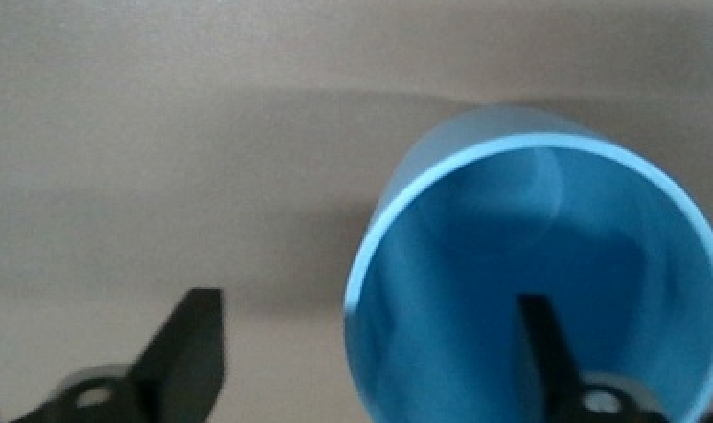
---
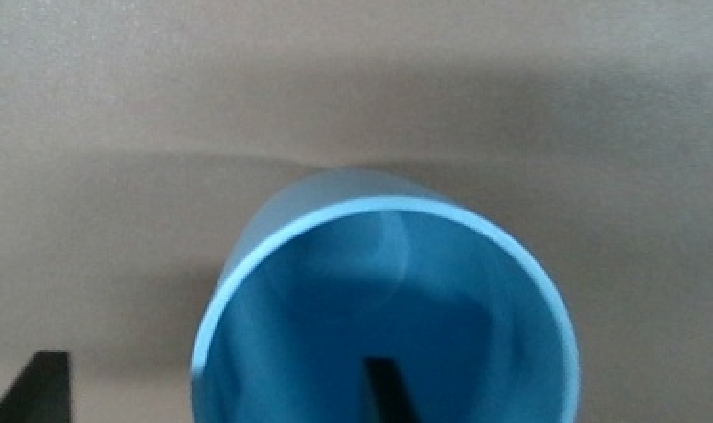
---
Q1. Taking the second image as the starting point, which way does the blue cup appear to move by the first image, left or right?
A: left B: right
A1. B: right

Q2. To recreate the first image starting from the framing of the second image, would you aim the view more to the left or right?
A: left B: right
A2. A: left

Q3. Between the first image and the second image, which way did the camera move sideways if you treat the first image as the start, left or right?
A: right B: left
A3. A: right

